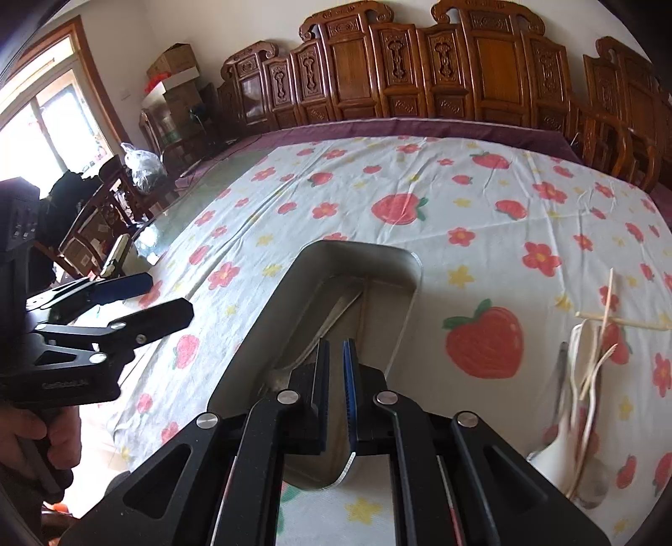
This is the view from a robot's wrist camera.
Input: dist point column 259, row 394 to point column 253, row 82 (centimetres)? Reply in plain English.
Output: Around 176.4 cm.
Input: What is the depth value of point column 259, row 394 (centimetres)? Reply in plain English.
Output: Close to 21.6 cm.
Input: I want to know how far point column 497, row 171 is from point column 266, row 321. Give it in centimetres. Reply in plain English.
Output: It comes to 45.0 cm.
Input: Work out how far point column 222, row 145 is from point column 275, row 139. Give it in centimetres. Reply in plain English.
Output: Close to 55.9 cm.
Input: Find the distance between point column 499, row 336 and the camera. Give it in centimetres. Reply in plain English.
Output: Approximately 20.1 cm.
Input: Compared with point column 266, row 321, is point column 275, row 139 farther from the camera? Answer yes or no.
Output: Yes.
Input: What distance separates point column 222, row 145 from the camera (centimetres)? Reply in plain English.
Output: Estimated at 148.1 cm.
